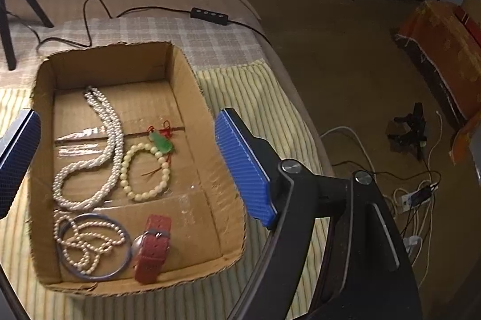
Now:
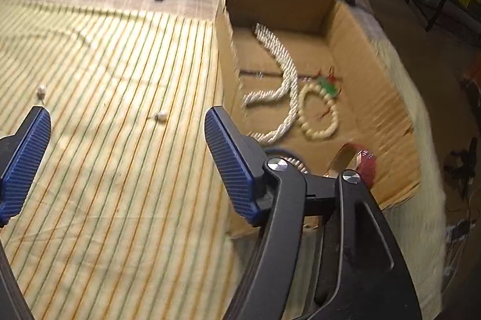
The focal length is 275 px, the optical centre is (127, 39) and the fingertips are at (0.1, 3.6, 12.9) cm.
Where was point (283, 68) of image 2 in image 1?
[108, 132]
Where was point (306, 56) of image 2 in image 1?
[142, 111]
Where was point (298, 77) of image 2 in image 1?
[126, 137]
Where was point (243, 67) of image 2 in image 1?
[70, 135]
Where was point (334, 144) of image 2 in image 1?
[162, 204]
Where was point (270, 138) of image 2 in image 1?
[86, 204]
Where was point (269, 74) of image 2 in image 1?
[96, 138]
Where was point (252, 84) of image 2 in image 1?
[76, 152]
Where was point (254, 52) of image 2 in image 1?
[84, 116]
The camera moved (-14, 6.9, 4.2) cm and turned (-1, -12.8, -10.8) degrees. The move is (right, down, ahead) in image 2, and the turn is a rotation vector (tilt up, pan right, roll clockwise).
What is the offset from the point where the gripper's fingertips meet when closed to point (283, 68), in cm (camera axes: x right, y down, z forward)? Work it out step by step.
Same point in image 1: (108, 132)
Lens distortion: too large to triangulate
Estimated depth ~ 25.8 cm
Right of the camera ~ 16.6 cm
Down from the camera ~ 3.1 cm
From the fingertips = (right, down, depth) - fingertips = (16.6, 3.1, 25.8) - (0.1, 3.6, 12.9) = (16.5, -0.5, 12.9) cm
If I closed now, would that point be between the fingertips? no
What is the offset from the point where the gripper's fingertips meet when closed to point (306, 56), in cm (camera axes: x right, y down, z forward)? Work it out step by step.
Same point in image 1: (142, 111)
Lens distortion: too large to triangulate
Estimated depth ~ 27.8 cm
Right of the camera ~ 21.4 cm
Down from the camera ~ 2.1 cm
From the fingertips = (right, down, depth) - fingertips = (21.4, 2.1, 27.8) - (0.1, 3.6, 12.9) = (21.3, -1.5, 14.9) cm
If I closed now, would that point be between the fingertips? no
